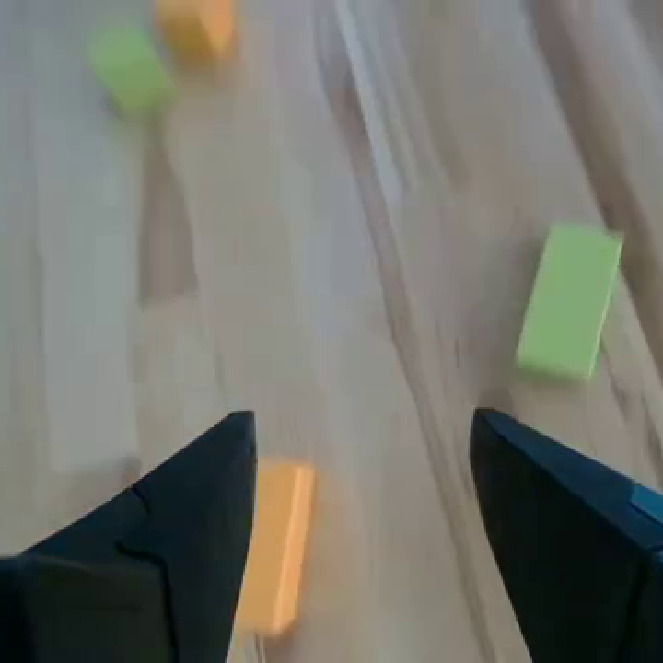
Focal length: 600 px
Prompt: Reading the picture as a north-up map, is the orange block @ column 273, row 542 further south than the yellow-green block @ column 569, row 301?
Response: Yes.

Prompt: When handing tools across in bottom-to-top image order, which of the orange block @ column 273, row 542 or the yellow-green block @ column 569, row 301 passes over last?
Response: The yellow-green block.

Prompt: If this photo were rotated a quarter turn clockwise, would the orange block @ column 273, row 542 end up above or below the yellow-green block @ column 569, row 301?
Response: Above.

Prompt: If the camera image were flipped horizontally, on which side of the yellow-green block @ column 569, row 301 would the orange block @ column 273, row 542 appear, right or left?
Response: Right.

